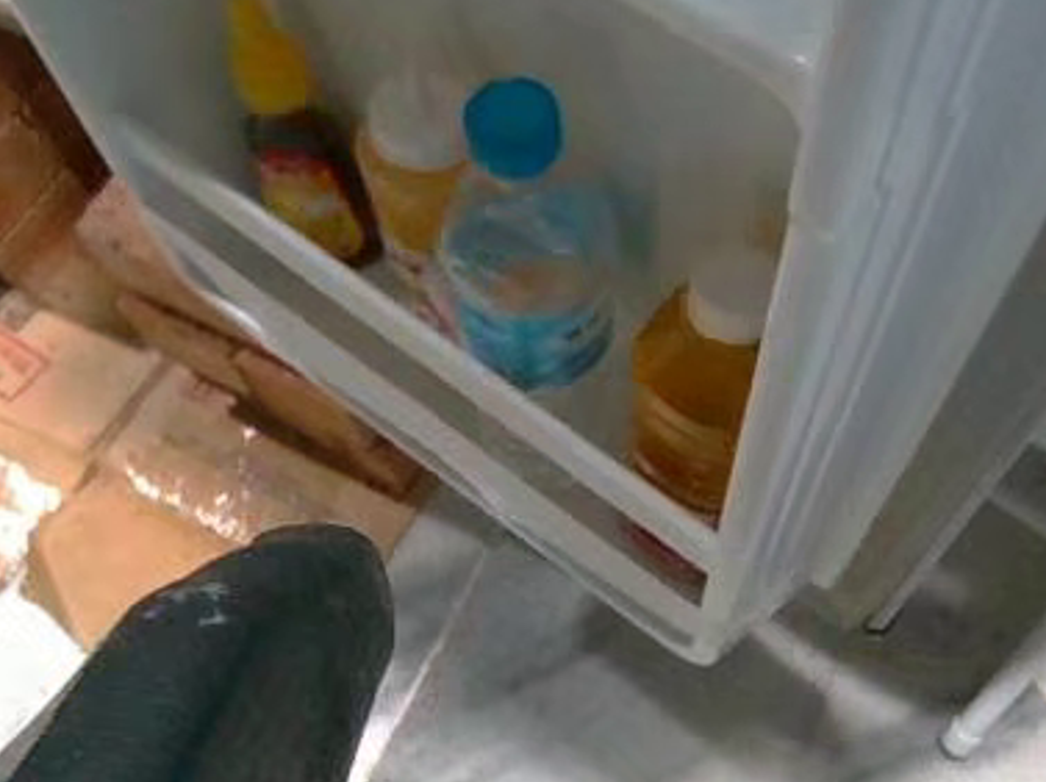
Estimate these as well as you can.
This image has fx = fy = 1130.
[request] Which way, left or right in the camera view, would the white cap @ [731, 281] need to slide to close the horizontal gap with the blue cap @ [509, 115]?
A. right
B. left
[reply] B. left
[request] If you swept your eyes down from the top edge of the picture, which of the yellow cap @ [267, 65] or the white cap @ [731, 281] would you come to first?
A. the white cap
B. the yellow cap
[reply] B. the yellow cap
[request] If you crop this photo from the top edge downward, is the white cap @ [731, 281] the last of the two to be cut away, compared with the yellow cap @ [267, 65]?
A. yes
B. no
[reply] A. yes
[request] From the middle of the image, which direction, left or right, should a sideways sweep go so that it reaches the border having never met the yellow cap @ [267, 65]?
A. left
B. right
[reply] B. right
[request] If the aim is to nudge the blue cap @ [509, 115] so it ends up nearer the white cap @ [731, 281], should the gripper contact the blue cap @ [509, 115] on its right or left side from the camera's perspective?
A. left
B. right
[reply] A. left
